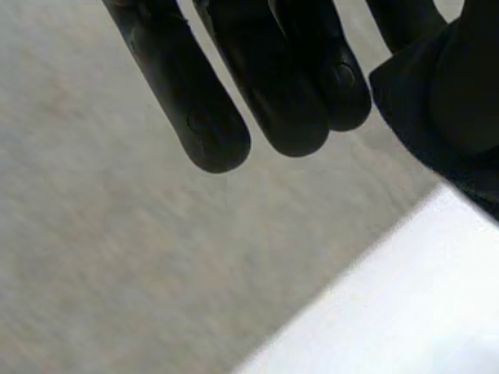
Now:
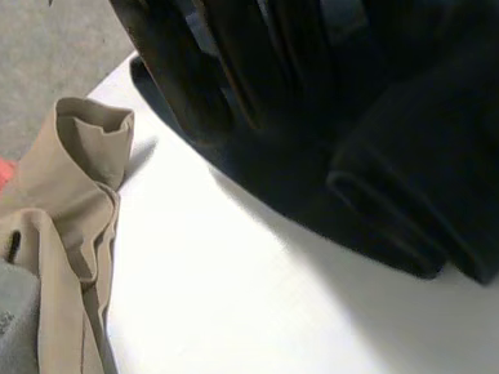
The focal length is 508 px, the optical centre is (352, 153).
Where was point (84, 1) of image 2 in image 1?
[276, 260]
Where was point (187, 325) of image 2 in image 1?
out of view
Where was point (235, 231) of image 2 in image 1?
out of view
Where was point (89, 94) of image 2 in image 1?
[268, 344]
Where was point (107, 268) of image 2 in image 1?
out of view
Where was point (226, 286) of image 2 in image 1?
out of view
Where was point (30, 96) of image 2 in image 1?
[218, 343]
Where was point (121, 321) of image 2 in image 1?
out of view
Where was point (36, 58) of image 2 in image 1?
[229, 309]
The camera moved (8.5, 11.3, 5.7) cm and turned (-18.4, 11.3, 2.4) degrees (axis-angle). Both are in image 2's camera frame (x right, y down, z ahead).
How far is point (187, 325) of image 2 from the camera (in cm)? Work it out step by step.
Match in image 1: out of view, so can't triangulate
Estimated depth ≈ 17.3 cm
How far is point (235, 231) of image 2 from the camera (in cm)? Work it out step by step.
Match in image 1: out of view, so can't triangulate
Estimated depth ≈ 19.5 cm
